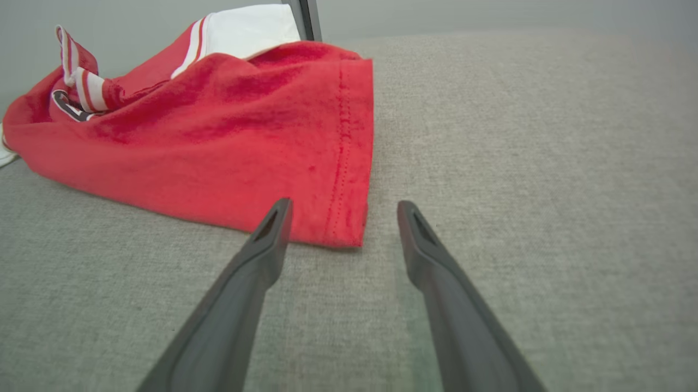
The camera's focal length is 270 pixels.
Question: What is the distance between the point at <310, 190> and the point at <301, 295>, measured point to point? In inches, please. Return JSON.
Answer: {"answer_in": 1.8}

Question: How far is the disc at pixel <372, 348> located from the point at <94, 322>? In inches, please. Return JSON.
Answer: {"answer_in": null}

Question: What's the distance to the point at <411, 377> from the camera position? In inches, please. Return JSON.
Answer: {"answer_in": 3.3}

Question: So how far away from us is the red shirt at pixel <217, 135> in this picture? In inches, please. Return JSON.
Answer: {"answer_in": 5.9}

